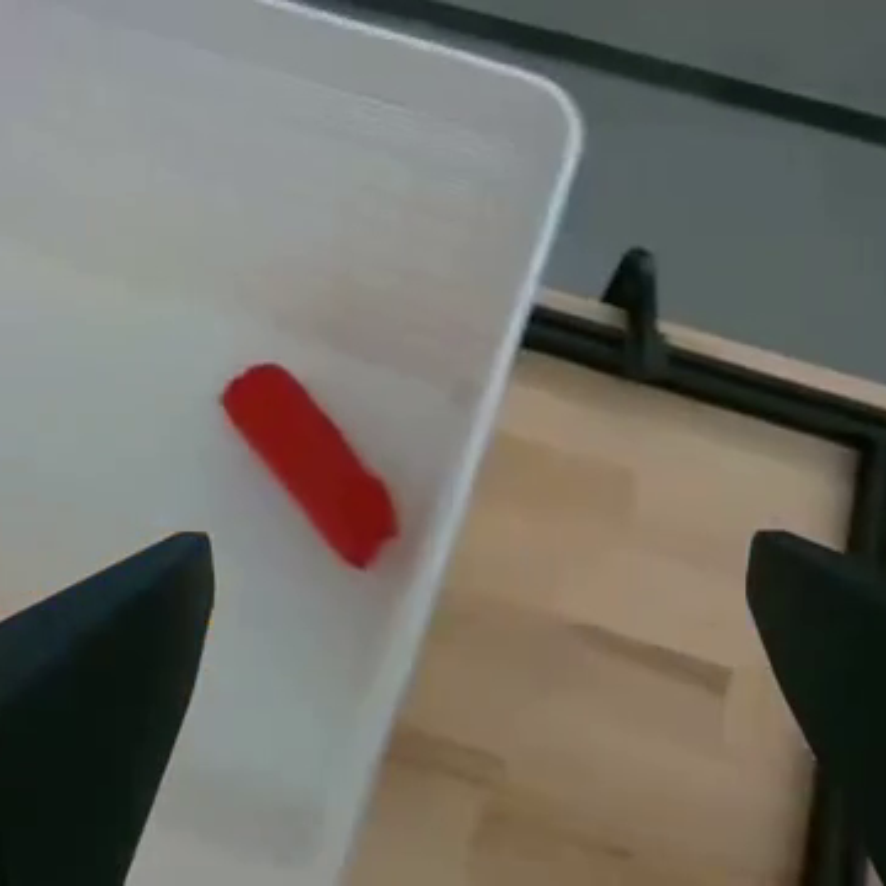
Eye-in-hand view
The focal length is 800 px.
Is the tube inside 70 cm of the manipulator's finger tips?

Yes.

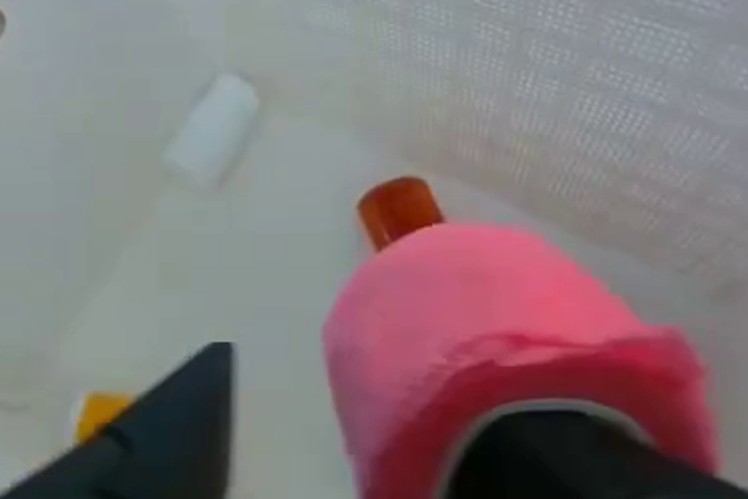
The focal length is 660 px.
Is the pink roll inside 7 cm of the manipulator's finger tips?

Yes.

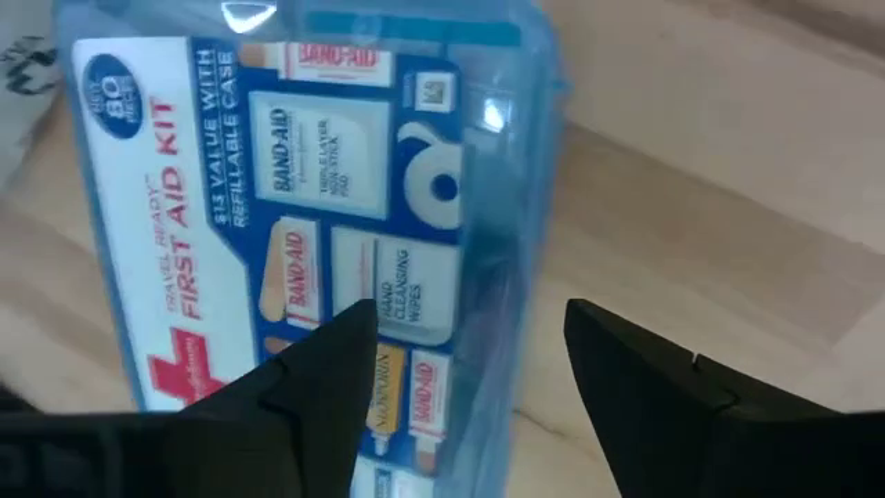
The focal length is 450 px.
Is the blue first-aid box at column 306, row 208 inside 3 cm of the manipulator's finger tips?

No.

